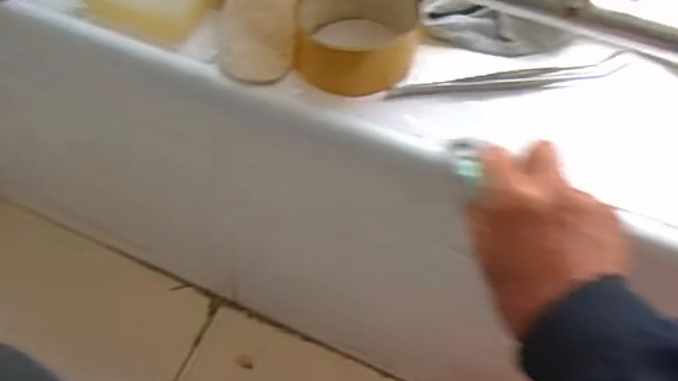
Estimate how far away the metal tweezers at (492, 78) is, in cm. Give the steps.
Edge pixels: (385, 98), (629, 60)
True size parallel to the image plane ≈ 17.8 cm
Size in the image = sqrt((629 - 385)^2 + (98 - 60)^2) = 247 px
Focal length ≈ 750 px
Distance from the camera = focal length * true size / size in the image = 750 * 17.8 / 247 = 54.0 cm
